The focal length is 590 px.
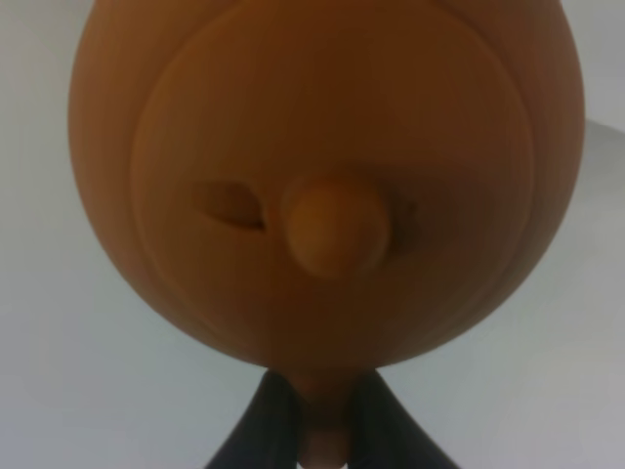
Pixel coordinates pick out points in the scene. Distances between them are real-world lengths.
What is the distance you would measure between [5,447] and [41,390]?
0.038 m

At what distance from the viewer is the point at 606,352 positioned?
0.246 m

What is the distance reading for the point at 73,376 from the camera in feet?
0.828

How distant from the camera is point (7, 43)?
0.193 m

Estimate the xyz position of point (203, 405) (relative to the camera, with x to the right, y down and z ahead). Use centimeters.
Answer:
(-4.9, 7.2, 25.6)

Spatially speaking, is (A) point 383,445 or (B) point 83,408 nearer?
(A) point 383,445

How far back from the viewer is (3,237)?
0.731 feet

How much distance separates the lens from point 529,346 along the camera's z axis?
0.248 meters

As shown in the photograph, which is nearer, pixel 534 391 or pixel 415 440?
pixel 415 440

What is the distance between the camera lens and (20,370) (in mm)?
251

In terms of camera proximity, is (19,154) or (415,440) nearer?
(415,440)

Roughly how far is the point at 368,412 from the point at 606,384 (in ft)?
0.622

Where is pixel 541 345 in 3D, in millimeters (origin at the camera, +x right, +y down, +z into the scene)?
(93, 44, 247)

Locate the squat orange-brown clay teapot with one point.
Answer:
(322,187)

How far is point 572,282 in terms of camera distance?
240mm

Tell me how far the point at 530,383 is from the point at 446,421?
0.040 metres

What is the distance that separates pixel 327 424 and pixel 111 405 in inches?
7.11

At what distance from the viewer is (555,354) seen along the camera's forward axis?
24.8cm
